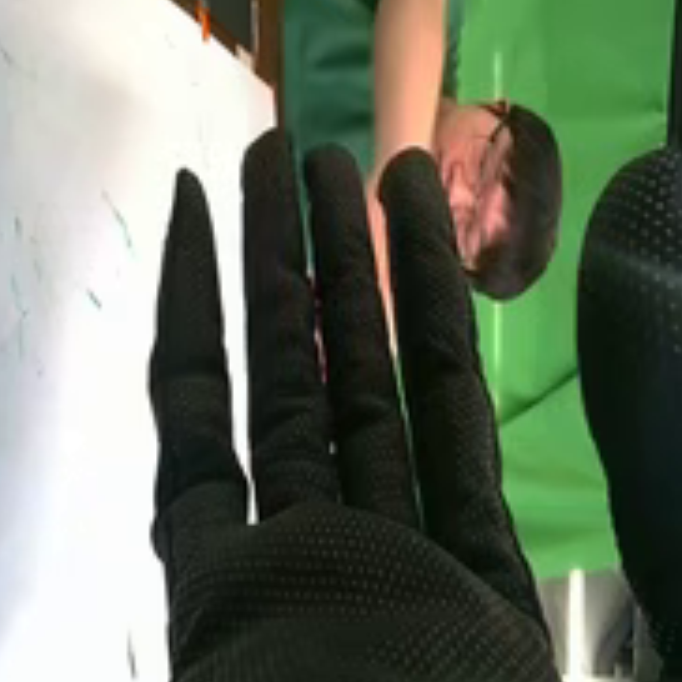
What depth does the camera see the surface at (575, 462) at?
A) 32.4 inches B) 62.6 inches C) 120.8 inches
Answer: B)
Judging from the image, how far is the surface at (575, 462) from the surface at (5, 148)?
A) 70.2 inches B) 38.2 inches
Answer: A)
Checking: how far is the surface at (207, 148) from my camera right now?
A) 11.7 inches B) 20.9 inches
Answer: A)
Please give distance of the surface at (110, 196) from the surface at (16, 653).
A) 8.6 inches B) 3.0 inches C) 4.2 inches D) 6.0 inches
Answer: C)
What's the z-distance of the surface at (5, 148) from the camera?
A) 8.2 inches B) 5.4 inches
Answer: B)
